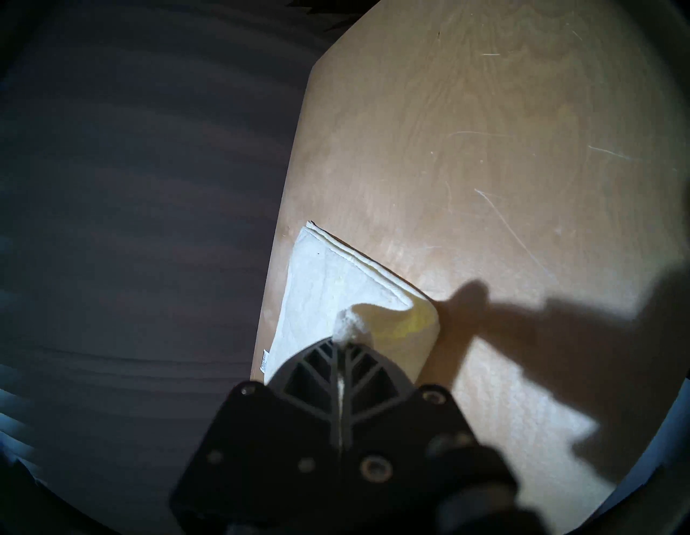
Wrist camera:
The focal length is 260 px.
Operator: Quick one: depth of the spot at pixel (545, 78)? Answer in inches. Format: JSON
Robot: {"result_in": 4.2}
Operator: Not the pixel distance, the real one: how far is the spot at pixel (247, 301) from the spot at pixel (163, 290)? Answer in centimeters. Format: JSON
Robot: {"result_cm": 33.9}
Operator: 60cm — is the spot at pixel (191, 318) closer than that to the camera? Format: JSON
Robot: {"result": false}
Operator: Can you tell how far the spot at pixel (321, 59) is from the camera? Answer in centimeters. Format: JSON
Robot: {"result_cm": 44.7}
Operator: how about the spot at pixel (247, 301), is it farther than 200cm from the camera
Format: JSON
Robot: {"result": false}
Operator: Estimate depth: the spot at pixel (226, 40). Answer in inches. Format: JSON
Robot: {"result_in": 31.2}
